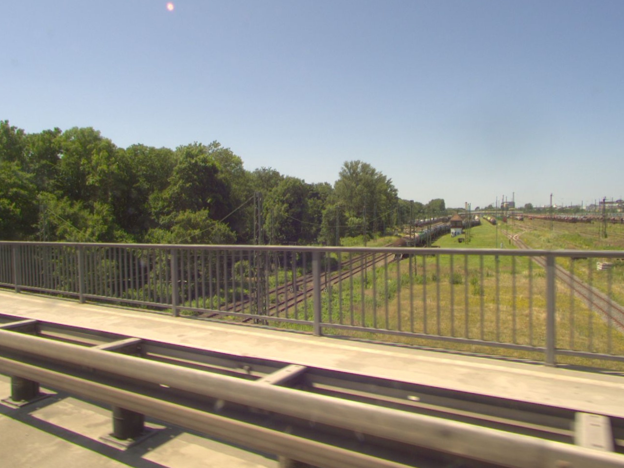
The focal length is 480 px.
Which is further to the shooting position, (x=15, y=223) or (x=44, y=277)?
(x=15, y=223)

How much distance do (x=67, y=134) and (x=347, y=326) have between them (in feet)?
183

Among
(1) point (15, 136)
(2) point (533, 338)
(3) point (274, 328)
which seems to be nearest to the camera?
(2) point (533, 338)

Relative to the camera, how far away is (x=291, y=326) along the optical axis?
40142 mm

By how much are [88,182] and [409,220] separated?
151ft

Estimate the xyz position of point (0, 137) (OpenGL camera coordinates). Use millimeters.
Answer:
(-43998, 13085, -65319)

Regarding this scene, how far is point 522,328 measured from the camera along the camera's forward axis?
1603 inches

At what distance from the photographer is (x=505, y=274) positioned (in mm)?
74016

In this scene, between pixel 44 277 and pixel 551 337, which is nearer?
pixel 44 277

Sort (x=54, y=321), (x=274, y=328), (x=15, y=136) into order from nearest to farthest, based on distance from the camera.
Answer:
1. (x=54, y=321)
2. (x=274, y=328)
3. (x=15, y=136)

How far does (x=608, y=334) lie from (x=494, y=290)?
73.1 ft

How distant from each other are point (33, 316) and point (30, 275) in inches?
88.2

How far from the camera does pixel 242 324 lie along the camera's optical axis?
45190mm

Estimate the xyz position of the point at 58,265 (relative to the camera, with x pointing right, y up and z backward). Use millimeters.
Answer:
(-4483, -528, -8240)

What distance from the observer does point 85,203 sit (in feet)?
233

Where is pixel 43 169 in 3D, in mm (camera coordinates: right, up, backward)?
(-40943, 9331, -70703)

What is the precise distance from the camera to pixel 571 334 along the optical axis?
38580 millimetres

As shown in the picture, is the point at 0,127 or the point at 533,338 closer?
the point at 533,338

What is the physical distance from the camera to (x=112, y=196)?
74948mm

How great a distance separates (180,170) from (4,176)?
25.3 metres

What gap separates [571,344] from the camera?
35653 mm

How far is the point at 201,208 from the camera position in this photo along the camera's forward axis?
73848 millimetres

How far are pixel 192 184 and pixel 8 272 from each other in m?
65.8
